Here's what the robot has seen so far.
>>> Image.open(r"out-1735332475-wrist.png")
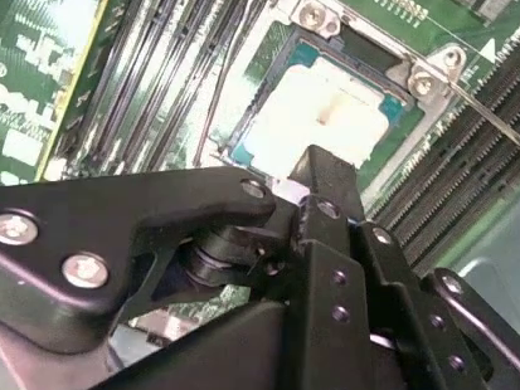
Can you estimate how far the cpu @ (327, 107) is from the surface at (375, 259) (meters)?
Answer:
I'd say 0.081 m.
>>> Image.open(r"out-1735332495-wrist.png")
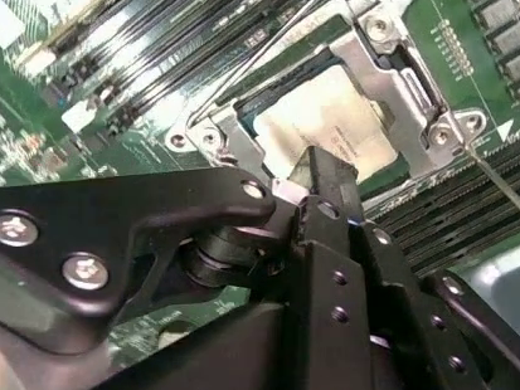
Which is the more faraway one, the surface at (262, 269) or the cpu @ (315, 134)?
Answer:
The cpu @ (315, 134), it's more distant.
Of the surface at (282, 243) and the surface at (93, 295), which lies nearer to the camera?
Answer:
Going with the surface at (93, 295).
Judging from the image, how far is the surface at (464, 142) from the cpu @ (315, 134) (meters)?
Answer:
Straight line: 0.056 m.
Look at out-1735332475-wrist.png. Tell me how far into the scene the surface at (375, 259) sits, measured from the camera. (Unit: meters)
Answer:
Depth: 0.113 m.
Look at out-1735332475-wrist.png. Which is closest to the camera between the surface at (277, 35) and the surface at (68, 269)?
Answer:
It's the surface at (68, 269).
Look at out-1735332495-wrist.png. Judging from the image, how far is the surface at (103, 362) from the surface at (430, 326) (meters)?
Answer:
Just about 0.058 m.
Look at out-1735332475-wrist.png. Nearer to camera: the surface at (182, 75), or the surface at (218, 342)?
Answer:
It looks like the surface at (218, 342) is nearer.
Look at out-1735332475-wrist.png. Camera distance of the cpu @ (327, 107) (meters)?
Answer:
Somewhere near 0.179 m.
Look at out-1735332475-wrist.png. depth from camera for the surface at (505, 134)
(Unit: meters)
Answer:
Maybe 0.184 m.
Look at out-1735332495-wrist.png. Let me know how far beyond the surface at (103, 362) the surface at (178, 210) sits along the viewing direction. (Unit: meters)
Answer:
The surface at (178, 210) is 0.023 m farther back.
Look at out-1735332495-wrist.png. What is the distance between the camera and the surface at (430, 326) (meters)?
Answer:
The camera is 0.092 m from the surface at (430, 326).
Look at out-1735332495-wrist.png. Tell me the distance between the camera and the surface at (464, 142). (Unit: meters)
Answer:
The depth is 0.179 m.
